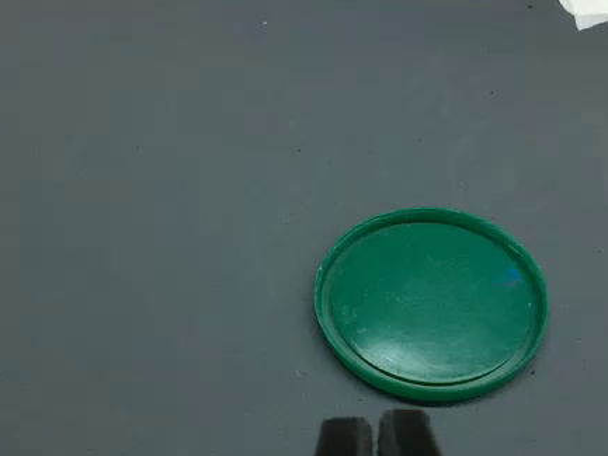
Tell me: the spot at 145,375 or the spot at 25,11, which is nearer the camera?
spot at 145,375

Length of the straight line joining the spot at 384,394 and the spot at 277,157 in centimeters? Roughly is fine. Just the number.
13

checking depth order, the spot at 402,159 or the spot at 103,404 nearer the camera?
spot at 103,404

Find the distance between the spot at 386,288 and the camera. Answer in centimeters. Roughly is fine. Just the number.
32

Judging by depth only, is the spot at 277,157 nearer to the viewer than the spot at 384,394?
no

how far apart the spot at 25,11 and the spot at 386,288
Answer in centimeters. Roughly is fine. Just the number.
27

